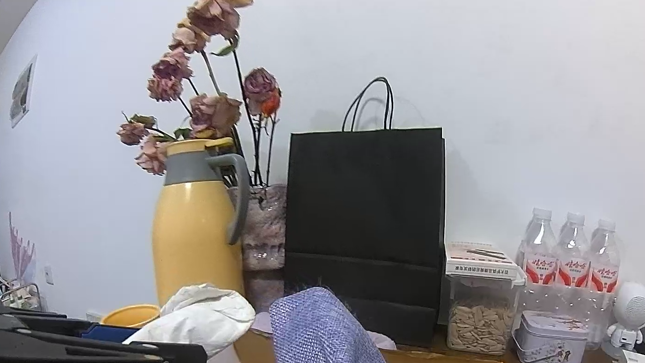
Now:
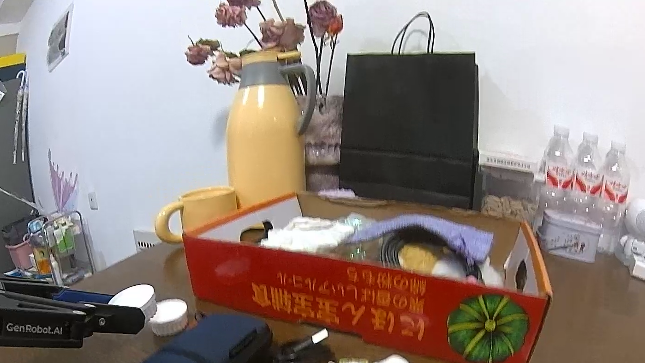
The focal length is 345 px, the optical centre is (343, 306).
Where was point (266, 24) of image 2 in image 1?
[197, 101]
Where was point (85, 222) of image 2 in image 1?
[42, 296]
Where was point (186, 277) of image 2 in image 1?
out of view
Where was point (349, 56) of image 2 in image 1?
[293, 136]
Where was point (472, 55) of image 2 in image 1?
[438, 130]
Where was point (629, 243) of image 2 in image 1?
[617, 333]
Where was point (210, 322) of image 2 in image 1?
out of view
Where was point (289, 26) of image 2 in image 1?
[221, 104]
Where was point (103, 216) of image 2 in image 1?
[58, 293]
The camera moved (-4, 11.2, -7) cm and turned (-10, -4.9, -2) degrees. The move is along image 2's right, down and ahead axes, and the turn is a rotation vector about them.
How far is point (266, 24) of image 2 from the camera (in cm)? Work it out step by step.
Match in image 1: (197, 101)
Lens distortion: too large to triangulate
Estimated depth ≈ 45.5 cm
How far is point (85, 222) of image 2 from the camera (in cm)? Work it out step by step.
Match in image 1: (42, 296)
Lens distortion: too large to triangulate
Estimated depth ≈ 138.1 cm
